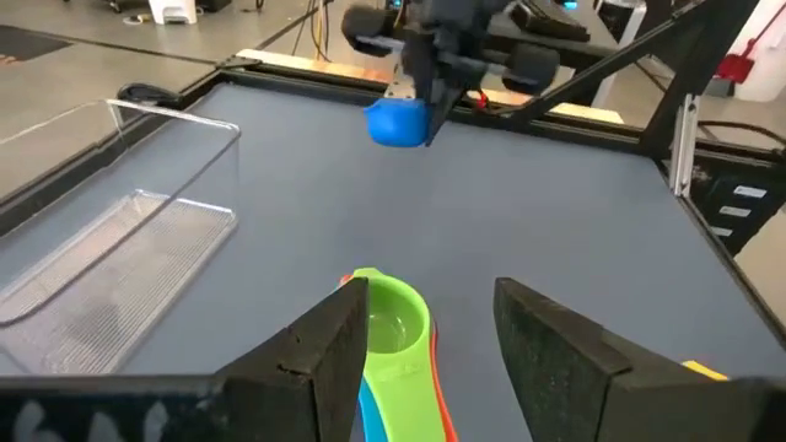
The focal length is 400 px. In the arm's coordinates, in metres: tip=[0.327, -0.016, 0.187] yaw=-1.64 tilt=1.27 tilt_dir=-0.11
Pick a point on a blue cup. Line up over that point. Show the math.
Blue cup: pixel (397, 124)
Where the gripper would land: below the picture
Offset right in the picture: about -0.002 m
Offset up in the picture: about 0.254 m
Picture right, in the arm's axes = (cos(yaw), sin(yaw)) = (cos(-1.64), sin(-1.64)) = (-0.069, -0.998)
Picture up, in the arm's axes = (-sin(yaw), cos(yaw)) = (0.998, -0.069)
Move = offset right * picture right + offset up * picture up = -0.002 * (-0.069, -0.998) + 0.254 * (0.998, -0.069) = (0.254, -0.016) m
Goal = tip + move = (0.327, -0.016) + (0.254, -0.016) = (0.581, -0.032) m
Length of the move = sqrt(0.254^2 + (-0.016)^2) = 0.255 m
Lined up before moving (within 0.02 m)? 0.255 >= 0.02, so no
